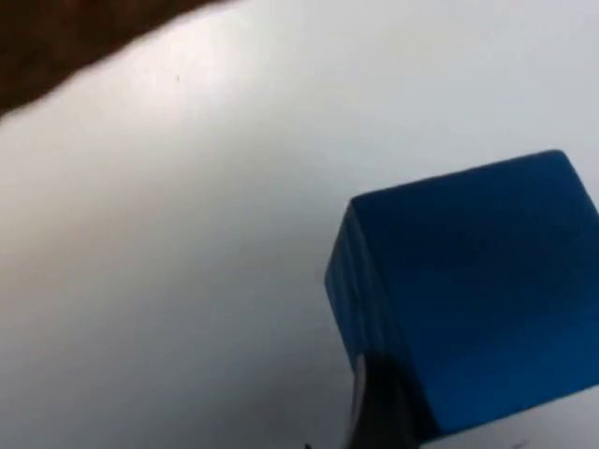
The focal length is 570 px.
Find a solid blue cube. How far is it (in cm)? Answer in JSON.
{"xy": [462, 275], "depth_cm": 11.1}
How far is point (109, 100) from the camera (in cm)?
23.8
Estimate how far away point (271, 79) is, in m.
0.249
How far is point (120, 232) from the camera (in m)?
0.216
